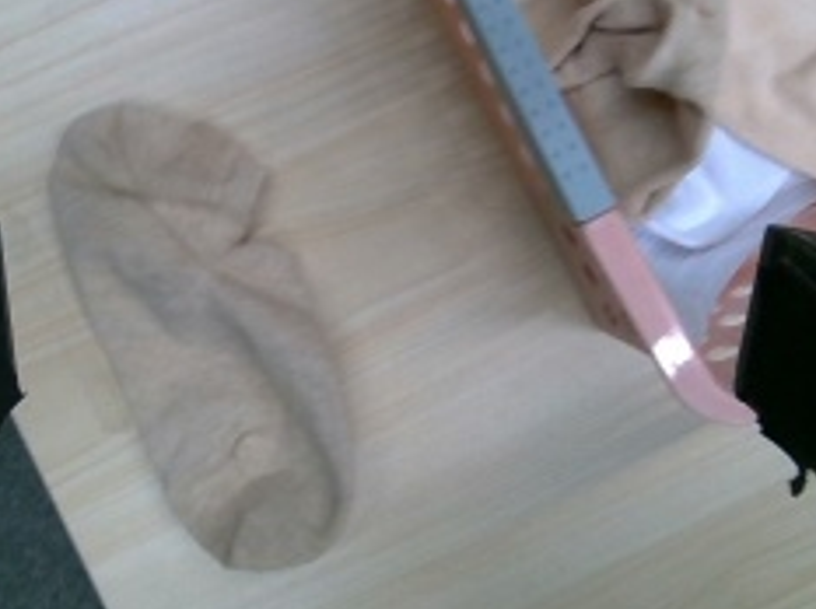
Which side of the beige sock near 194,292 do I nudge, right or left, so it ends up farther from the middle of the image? right
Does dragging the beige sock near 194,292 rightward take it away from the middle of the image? no
